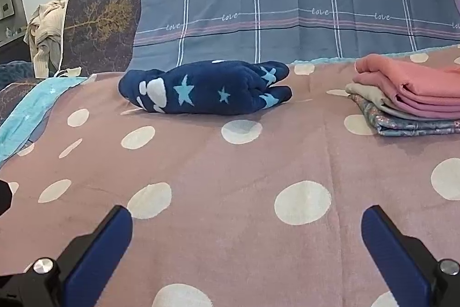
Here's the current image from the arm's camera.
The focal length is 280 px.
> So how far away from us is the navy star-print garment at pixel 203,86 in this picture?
Roughly 49.9 centimetres from the viewpoint.
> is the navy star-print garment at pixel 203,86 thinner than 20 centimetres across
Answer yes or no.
Yes.
